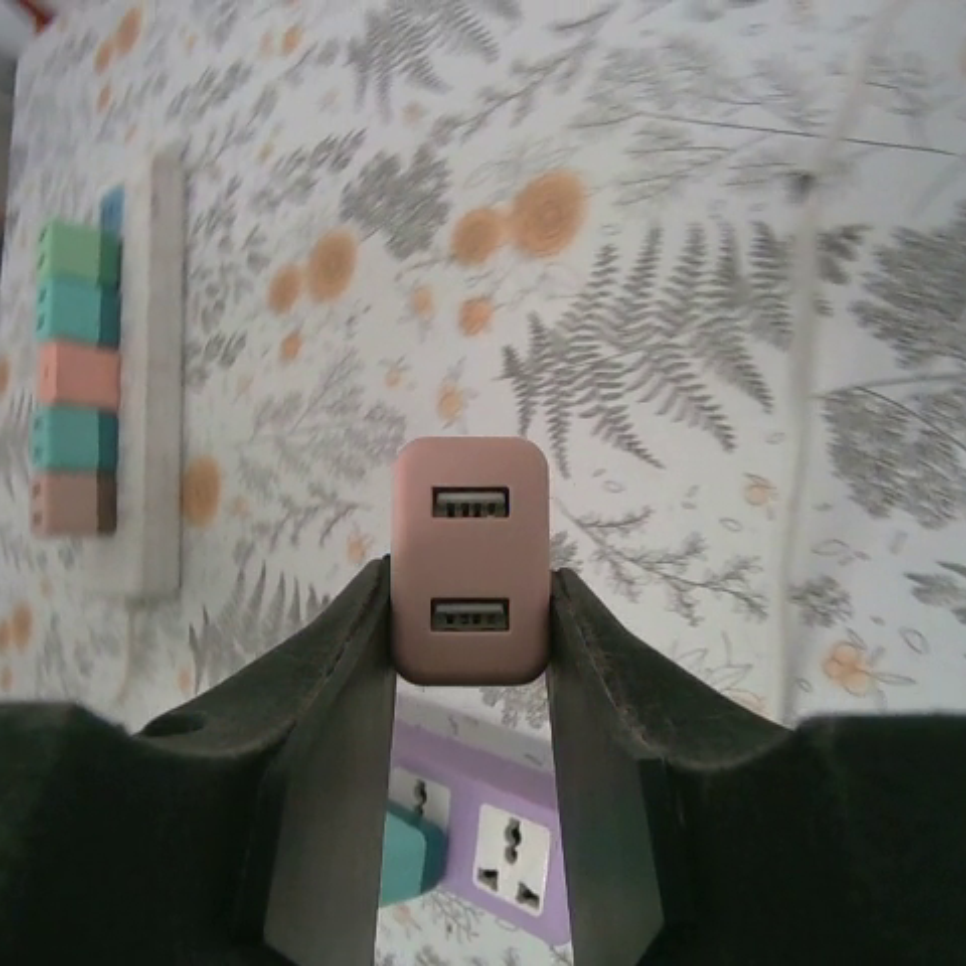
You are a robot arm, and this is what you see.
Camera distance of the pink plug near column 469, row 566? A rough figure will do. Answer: The camera is 0.12 m from the pink plug near column 469, row 566.
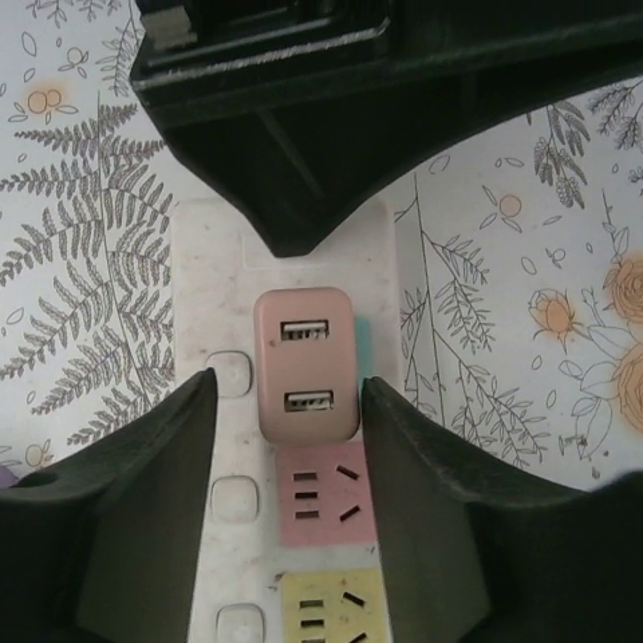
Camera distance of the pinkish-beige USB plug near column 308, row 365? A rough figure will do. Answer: The camera is 0.13 m from the pinkish-beige USB plug near column 308, row 365.
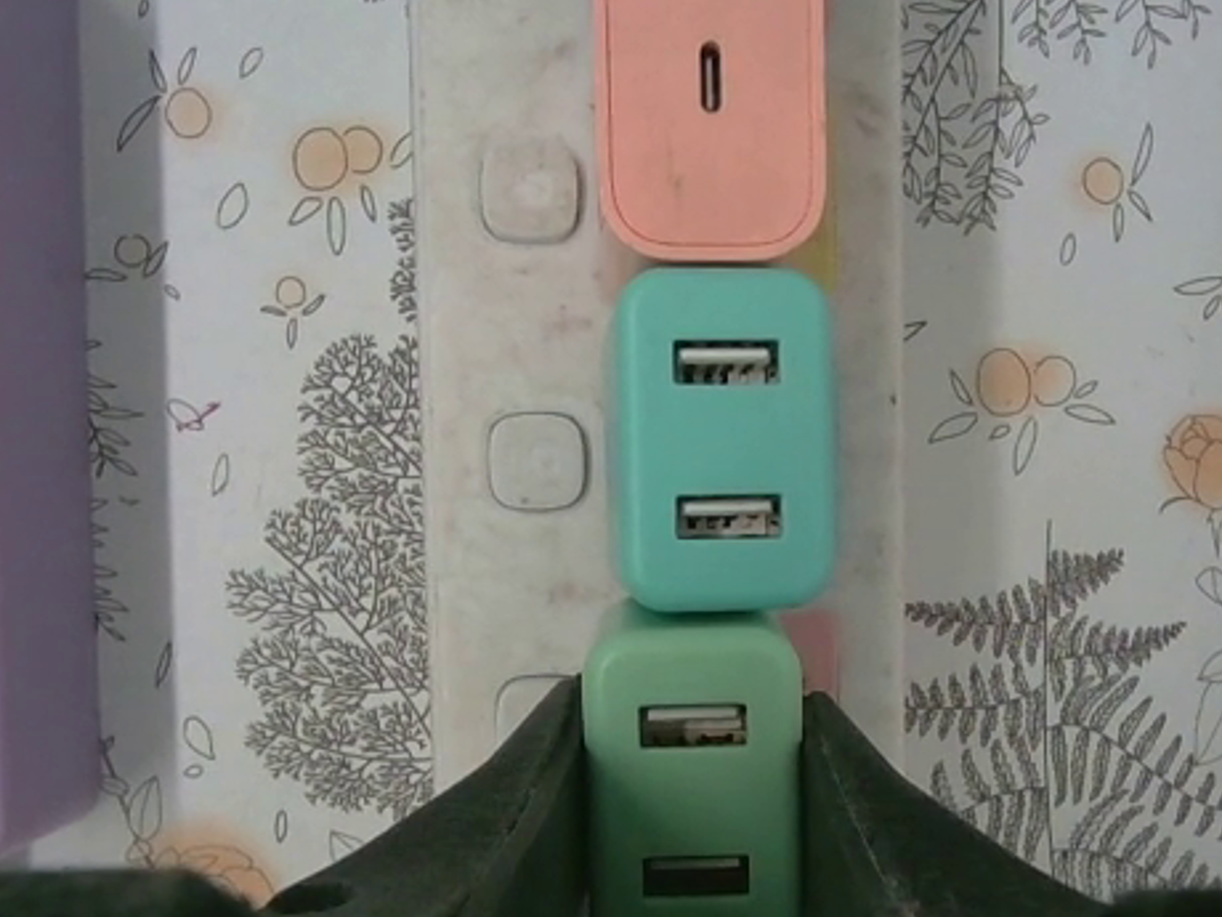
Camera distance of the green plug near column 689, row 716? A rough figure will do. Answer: The camera is 0.12 m from the green plug near column 689, row 716.
